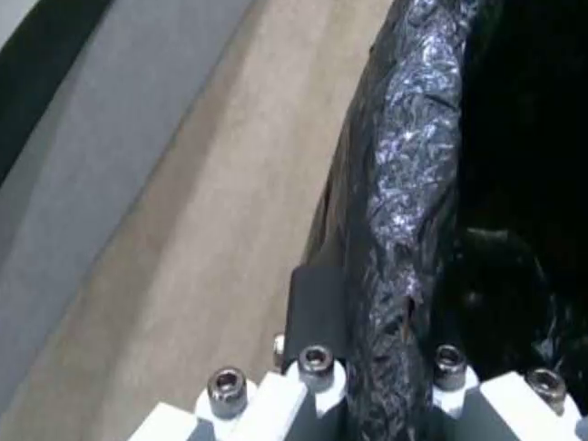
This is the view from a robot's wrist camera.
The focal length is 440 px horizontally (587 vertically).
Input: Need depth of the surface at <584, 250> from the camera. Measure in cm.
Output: 22.1cm
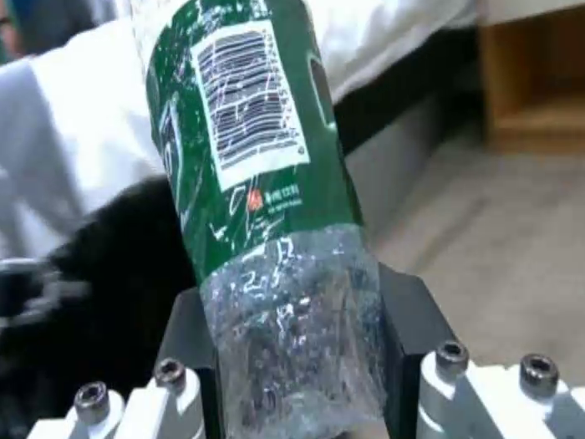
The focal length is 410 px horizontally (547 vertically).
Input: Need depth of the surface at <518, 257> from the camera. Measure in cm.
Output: 83.9cm
